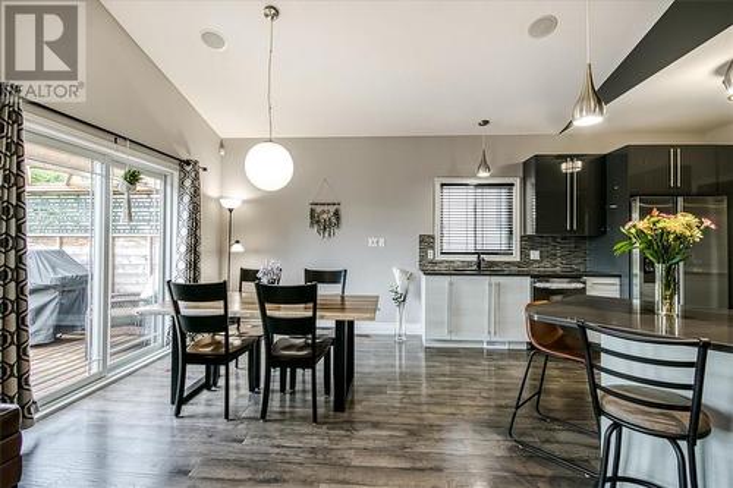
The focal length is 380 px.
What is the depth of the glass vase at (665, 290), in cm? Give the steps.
Edge pixels: (667, 264), (667, 316)
Actual span: about 27.0 cm
Span in the image = 316 - 264 = 52 px
Distance = focal length * actual span / span in the image = 380 * 27.0 / 52 = 197.3 cm
